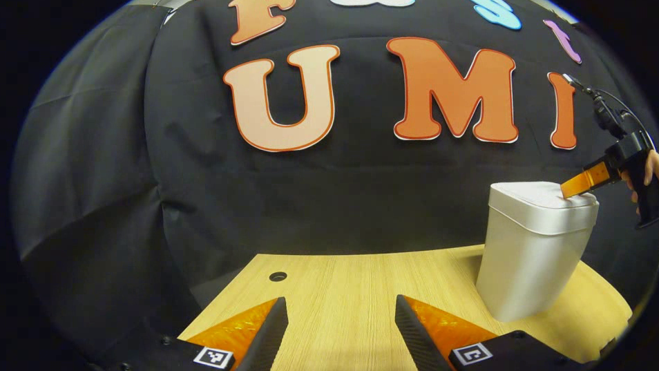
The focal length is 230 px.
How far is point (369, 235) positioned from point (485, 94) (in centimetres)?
55.6

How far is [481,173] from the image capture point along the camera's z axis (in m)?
0.492

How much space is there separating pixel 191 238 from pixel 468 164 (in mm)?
826

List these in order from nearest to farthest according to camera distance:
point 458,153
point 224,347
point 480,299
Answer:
point 224,347, point 480,299, point 458,153

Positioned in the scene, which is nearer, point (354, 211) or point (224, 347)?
point (224, 347)

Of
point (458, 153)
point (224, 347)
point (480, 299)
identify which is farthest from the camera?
point (458, 153)

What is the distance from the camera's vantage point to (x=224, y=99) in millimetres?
513

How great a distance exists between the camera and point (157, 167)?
1.611 feet

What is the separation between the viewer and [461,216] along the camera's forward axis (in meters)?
0.557

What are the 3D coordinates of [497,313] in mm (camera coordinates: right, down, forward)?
(349, 292, 283)

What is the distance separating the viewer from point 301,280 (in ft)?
1.828

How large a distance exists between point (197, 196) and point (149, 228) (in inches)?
7.29

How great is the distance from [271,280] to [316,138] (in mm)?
458

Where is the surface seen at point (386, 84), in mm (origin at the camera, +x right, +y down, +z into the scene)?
(131, -275, 465)

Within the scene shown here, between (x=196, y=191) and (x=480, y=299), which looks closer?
(x=480, y=299)

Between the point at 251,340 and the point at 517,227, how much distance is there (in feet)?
1.360

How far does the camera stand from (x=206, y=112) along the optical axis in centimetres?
51.6

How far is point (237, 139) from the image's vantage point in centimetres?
54.8

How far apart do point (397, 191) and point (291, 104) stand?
1.192 feet

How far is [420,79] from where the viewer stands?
0.444m

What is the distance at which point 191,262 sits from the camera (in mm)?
565

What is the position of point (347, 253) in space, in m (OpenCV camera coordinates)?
(0.053, 0.233, 0.642)

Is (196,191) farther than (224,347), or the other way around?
(196,191)
